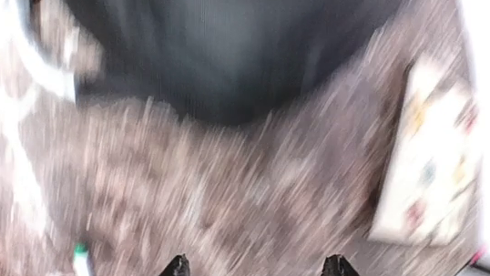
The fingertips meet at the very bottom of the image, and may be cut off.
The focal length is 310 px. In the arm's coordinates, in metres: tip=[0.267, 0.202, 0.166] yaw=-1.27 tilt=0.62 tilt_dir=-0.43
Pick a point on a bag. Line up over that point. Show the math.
Bag: pixel (291, 9)
Where the gripper would land: (174, 180)
Gap right in the image: about 0.058 m
Gap up in the image: about 0.117 m
Image right, in the arm's axes = (cos(yaw), sin(yaw)) = (cos(-1.27), sin(-1.27)) = (0.296, -0.955)
Image up, in the arm's axes = (-sin(yaw), cos(yaw)) = (0.955, 0.296)
Move = gap right * image right + gap up * image up = 0.058 * (0.296, -0.955) + 0.117 * (0.955, 0.296) = (0.129, -0.021) m
New position = tip + move = (0.267, 0.202) + (0.129, -0.021) = (0.396, 0.181) m
Length of the move = sqrt(0.129^2 + (-0.021)^2) = 0.131 m
Lined up to begin with (within 0.02 m)? 0.131 >= 0.02, so no
